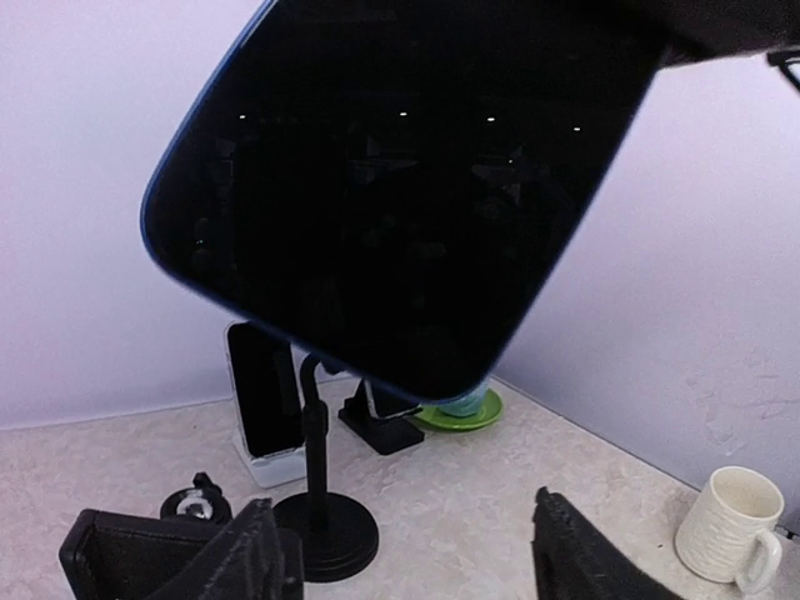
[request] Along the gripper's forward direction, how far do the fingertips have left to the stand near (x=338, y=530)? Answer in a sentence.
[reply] The forward offset of the stand near (x=338, y=530) from the gripper's fingertips along the tool axis is 17.9 cm.
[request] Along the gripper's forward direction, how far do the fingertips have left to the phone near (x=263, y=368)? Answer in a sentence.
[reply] The forward offset of the phone near (x=263, y=368) from the gripper's fingertips along the tool axis is 31.5 cm.
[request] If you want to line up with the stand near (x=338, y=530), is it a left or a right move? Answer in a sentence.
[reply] Measured against the claw, the stand near (x=338, y=530) lies left.
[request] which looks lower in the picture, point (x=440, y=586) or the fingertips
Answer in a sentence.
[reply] In the picture, point (x=440, y=586) appears lower than the fingertips.
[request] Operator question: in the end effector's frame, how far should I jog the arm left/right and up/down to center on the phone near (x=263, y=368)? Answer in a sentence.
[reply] To center the phone near (x=263, y=368) on the tool axis, the gripper moves 14.7 cm to the left and 17.7 cm down.
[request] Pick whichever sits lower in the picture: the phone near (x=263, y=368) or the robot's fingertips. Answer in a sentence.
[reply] The robot's fingertips are lower in the picture.
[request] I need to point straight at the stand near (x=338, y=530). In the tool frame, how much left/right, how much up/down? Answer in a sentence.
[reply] The alignment correction needed for the stand near (x=338, y=530) in the gripper's own frame is 5.9 cm to the left and 27.0 cm down.
